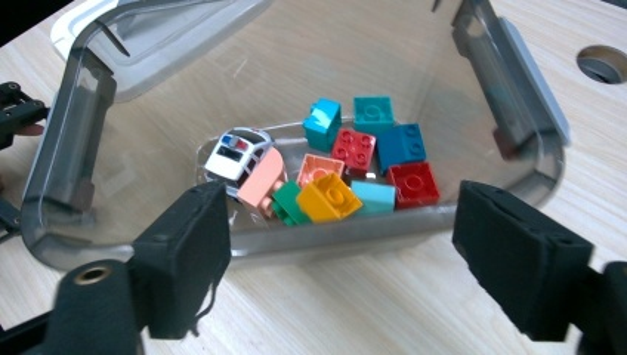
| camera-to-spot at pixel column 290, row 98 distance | 32 centimeters. |
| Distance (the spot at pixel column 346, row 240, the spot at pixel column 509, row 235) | 6 centimeters. |
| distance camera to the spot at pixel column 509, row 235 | 7 centimeters. |
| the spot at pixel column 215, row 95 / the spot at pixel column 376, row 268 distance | 22 centimeters. |
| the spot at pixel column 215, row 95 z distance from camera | 31 centimeters. |
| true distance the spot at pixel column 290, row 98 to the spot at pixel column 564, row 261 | 28 centimeters. |
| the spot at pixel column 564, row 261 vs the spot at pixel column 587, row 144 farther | The spot at pixel column 587, row 144. |
